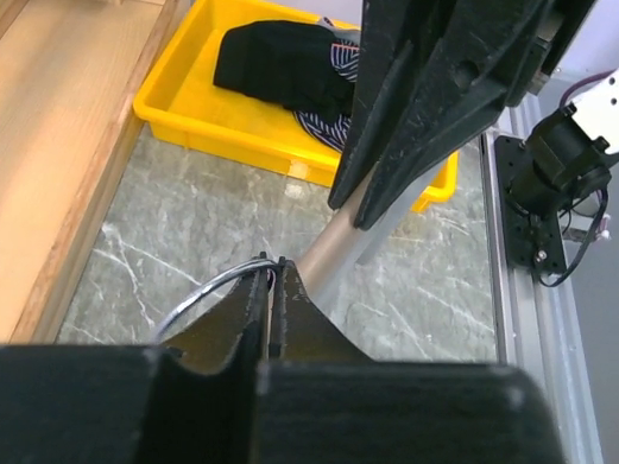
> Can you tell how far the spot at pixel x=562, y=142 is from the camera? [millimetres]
approximately 479 millimeters
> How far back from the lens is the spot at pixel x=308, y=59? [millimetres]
approximately 569 millimeters
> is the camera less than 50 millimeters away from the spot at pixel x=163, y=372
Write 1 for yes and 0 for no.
1
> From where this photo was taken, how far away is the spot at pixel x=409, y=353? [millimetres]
approximately 485 millimeters
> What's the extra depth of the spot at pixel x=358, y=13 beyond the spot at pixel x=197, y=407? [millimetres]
approximately 666 millimeters
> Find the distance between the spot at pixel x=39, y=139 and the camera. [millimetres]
approximately 530 millimeters
